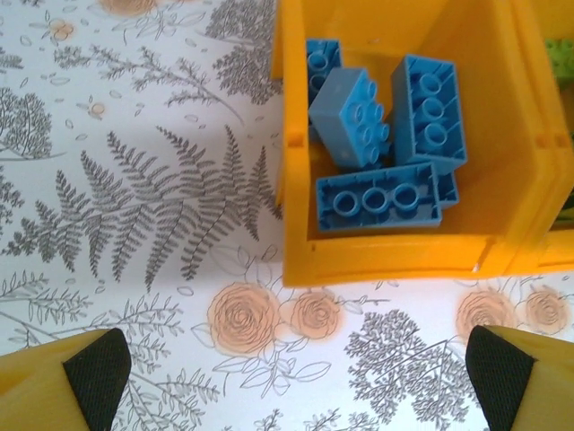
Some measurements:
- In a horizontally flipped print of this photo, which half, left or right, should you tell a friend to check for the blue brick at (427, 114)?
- Left
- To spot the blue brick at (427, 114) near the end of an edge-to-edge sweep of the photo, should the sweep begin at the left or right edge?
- Left
